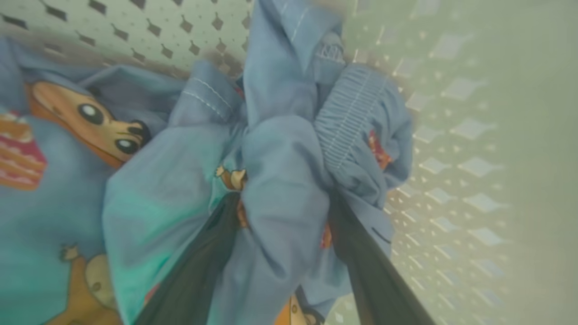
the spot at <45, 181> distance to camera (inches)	3.3
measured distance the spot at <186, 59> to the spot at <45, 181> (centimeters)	8.4
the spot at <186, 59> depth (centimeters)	11.6
